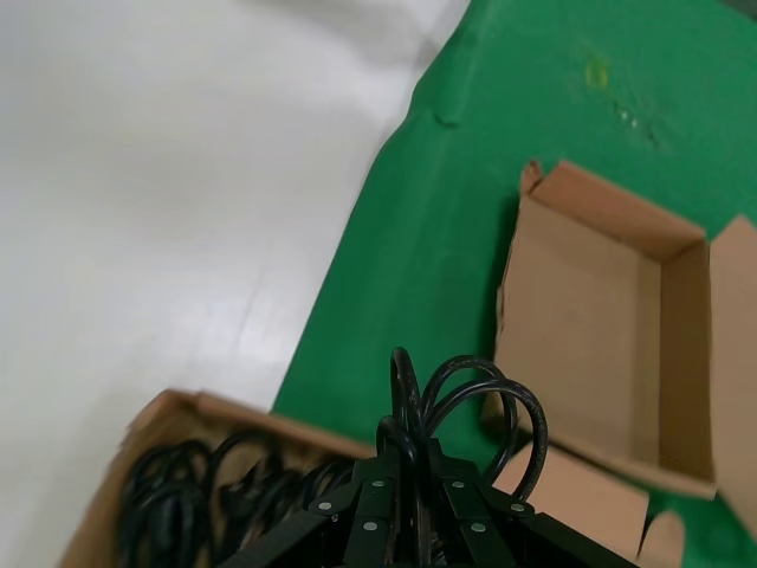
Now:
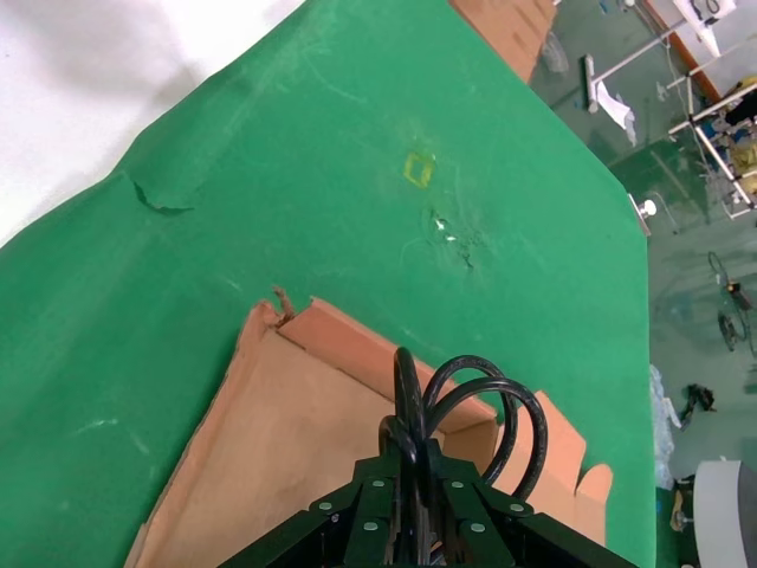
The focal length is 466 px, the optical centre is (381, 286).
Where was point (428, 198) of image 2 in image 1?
[609, 95]
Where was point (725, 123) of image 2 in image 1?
out of view
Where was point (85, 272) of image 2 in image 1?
[422, 166]
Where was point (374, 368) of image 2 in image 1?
[604, 210]
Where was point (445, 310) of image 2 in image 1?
[642, 177]
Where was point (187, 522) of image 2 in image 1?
[509, 306]
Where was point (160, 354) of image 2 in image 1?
[466, 214]
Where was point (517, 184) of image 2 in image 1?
[685, 69]
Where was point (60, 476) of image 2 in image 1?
[438, 278]
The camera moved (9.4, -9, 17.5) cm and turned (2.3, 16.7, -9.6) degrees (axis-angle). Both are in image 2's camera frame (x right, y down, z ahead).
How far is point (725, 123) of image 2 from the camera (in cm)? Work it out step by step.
In image 1: out of view, so can't triangulate
Depth by eye ~ 382.0 cm
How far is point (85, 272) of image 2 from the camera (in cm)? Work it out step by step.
In image 1: (422, 166)
Lens distortion: small
With the camera's turn undone = (422, 166) rotated by (-2.3, -16.7, 9.6) degrees = (304, 182)
Shift in x = 304 - 85 = 219 px
Pixels from centre = 304 - 381 = -77 px
Depth = (focal length * move right - pixels from centre * move ahead) / shift = (466 * 9.4 - (-77) * 17.5) / 219 = (4380.4 - (-1347.5)) / 219 = 5727.9 / 219 = 26.2 cm
